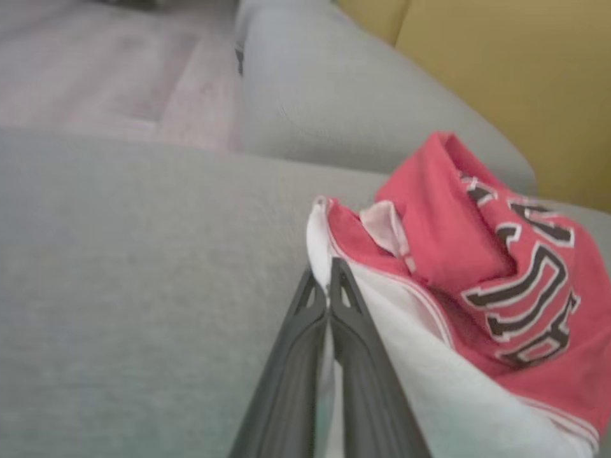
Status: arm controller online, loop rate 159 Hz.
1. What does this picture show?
A gripper is holding the edge of a red and white piece of fabric with dark lettering, lying on a grey padded surface.
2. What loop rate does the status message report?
The reported loop rate is 159 Hz.
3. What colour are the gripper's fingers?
The gripper's fingers are dark grey.
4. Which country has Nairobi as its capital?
Kenya
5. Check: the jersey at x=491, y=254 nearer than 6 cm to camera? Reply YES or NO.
NO
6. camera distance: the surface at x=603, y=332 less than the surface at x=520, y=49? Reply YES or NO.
YES
